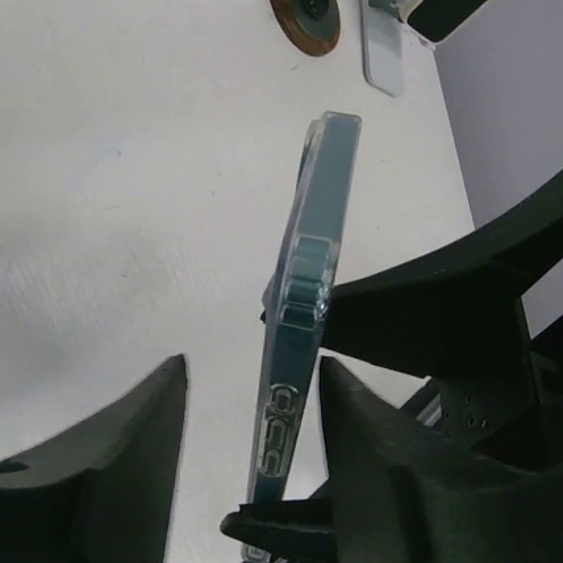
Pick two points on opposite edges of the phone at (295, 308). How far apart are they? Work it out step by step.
Real size ≈ 11.1 cm
Opposite edges: (254, 502), (338, 111)
Size in pixels = √((338 − 254)² + (502 − 111)²) = 400 px
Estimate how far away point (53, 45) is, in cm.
30.4
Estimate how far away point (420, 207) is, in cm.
58.6
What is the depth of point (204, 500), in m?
0.356
